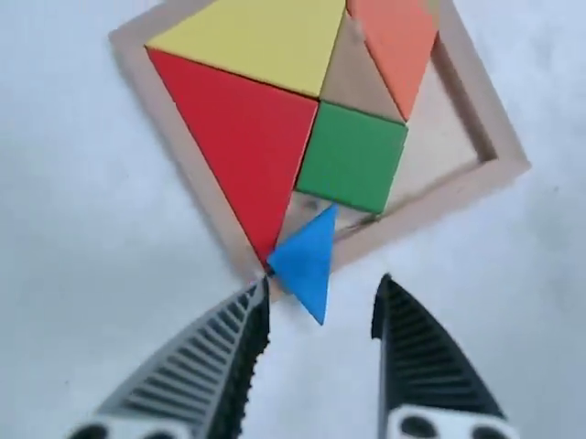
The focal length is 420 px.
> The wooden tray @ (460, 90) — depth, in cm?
15.5 cm
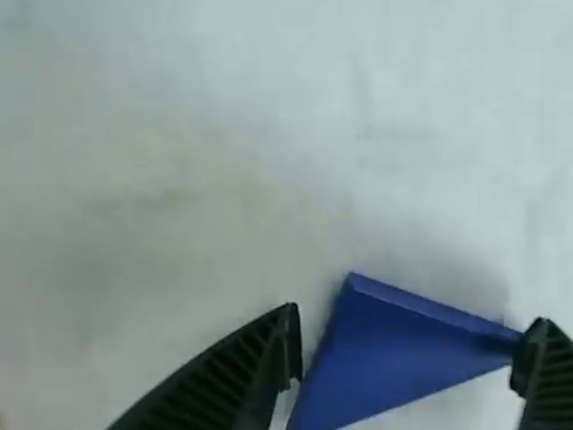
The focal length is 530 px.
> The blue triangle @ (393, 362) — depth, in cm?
12.8 cm
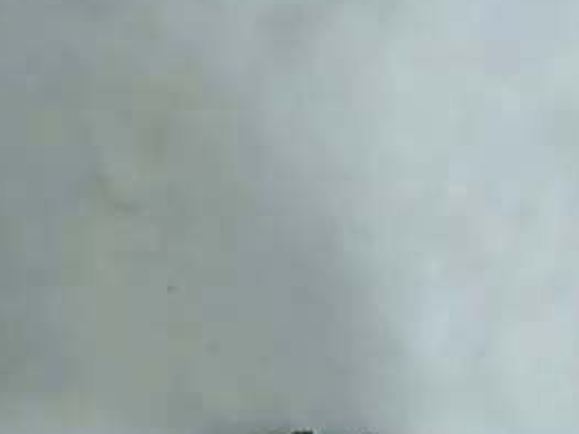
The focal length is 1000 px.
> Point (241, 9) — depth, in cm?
11.0 cm
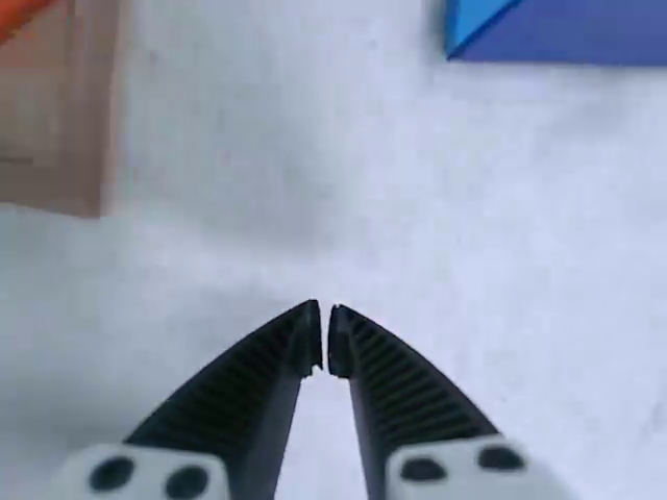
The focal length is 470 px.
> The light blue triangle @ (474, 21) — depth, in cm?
11.0 cm
